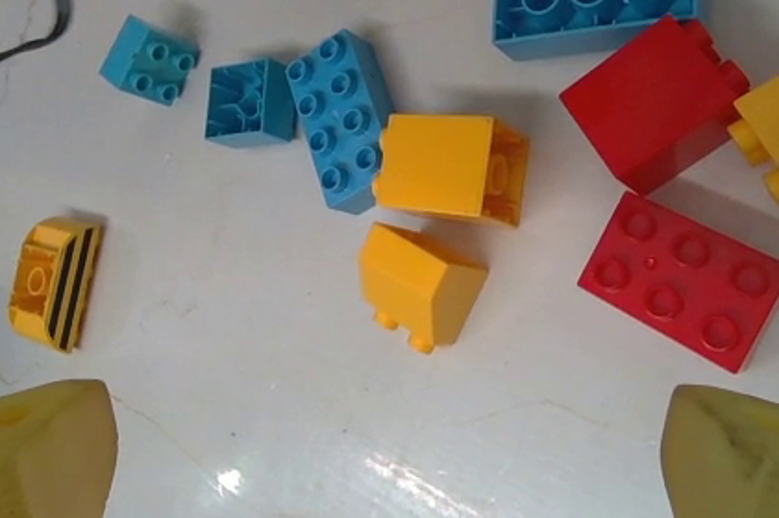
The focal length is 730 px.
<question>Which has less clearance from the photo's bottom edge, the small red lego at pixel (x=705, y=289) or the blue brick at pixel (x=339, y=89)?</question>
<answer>the small red lego</answer>
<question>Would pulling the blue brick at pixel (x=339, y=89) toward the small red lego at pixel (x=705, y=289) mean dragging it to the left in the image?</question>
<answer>no</answer>
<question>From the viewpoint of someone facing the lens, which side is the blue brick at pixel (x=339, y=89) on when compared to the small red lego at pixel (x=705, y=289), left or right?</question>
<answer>right</answer>
